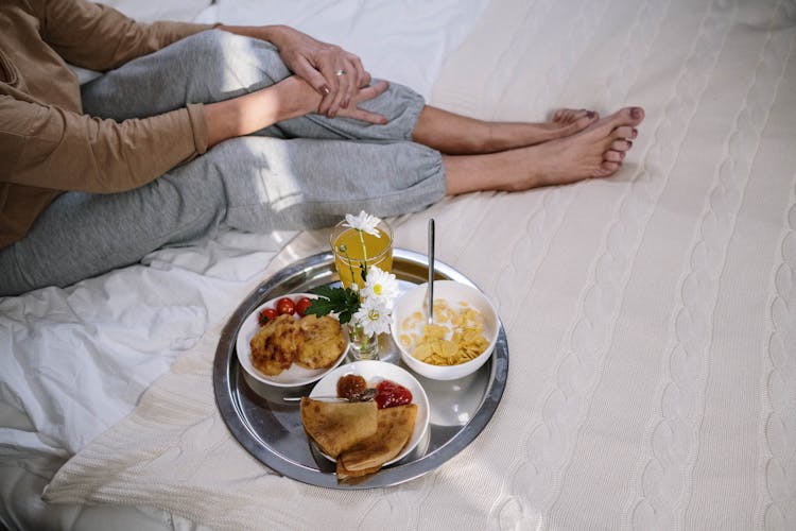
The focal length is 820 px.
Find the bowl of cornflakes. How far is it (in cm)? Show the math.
Location: (446, 331)
Edges: (391, 328), (498, 329)
Size in pixels = sqrt((498 - 391)^2 + (329 - 328)^2) = 107 px
Real size ≈ 14.4 cm
Distance from the camera = focal length * real size / size in pixels = 820 * 14.4 / 107 = 110.4 cm
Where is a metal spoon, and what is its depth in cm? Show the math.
Location: (431, 271)
Edges: (430, 324), (431, 218)
Size in pixels = sqrt((431 - 430)^2 + (324 - 218)^2) = 106 px
Real size ≈ 13.7 cm
Distance from the camera = focal length * real size / size in pixels = 820 * 13.7 / 106 = 106.0 cm
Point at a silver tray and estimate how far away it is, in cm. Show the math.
Location: (283, 418)
Edges: (213, 384), (502, 393)
Size in pixels = sqrt((502 - 213)^2 + (393 - 384)^2) = 289 px
Real size ≈ 37.4 cm
Distance from the camera = focal length * real size / size in pixels = 820 * 37.4 / 289 = 106.1 cm
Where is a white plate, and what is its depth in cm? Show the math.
Location: (373, 380)
Edges: (335, 369), (428, 417)
Size in pixels = sqrt((428 - 335)^2 + (417 - 369)^2) = 105 px
Real size ≈ 13.5 cm
Distance from the camera = focal length * real size / size in pixels = 820 * 13.5 / 105 = 105.4 cm
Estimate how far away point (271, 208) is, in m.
1.295
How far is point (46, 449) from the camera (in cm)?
106.8
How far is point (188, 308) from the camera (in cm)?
122.0
